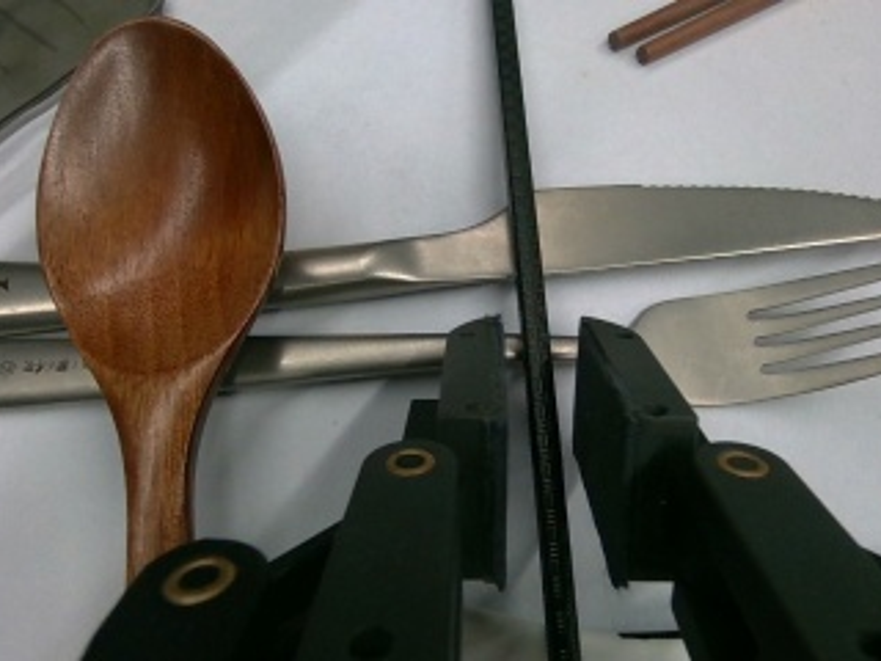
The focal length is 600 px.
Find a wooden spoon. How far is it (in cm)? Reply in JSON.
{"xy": [161, 185], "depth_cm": 10.9}
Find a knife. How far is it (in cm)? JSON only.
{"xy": [609, 227], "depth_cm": 12.6}
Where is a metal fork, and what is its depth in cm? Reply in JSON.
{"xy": [733, 348], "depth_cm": 12.0}
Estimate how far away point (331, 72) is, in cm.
14.3
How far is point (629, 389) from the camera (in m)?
0.077
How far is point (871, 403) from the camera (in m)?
0.121
